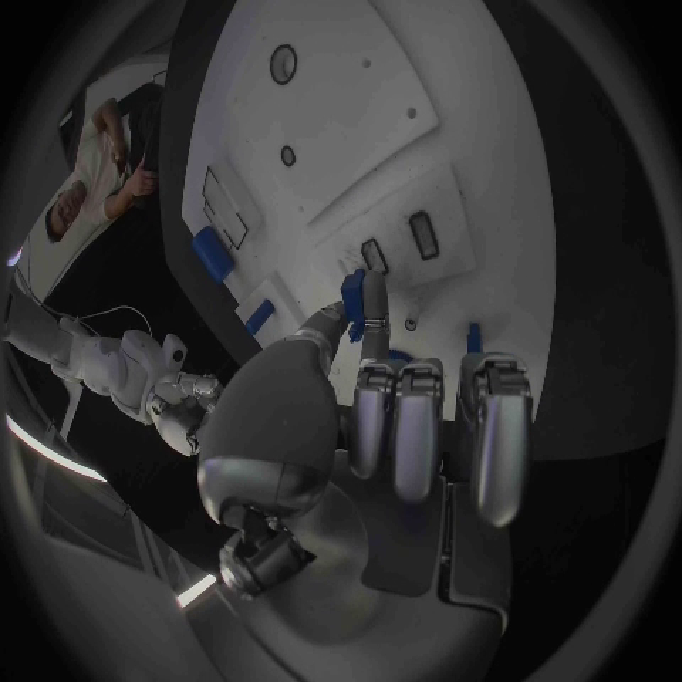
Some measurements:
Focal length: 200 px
pixel (500, 299) further from lens than pixel (424, 145) Answer: yes
pixel (462, 328) further from lens than pixel (320, 147) Answer: yes
pixel (398, 314) further from lens than pixel (408, 172) Answer: yes
Tell me the distance between the camera and pixel (374, 210). Report lengths in cm. Answer: 10.2 cm
Tell me how far it is between pixel (320, 147) and pixel (374, 210). Report lengths in cm. Answer: 4.5 cm
Please determine how far apart pixel (424, 145) and pixel (398, 314) are. Report lengths in cm. Answer: 9.9 cm
How far is pixel (408, 172) away from pixel (462, 328)? Report lengths in cm. Answer: 9.4 cm
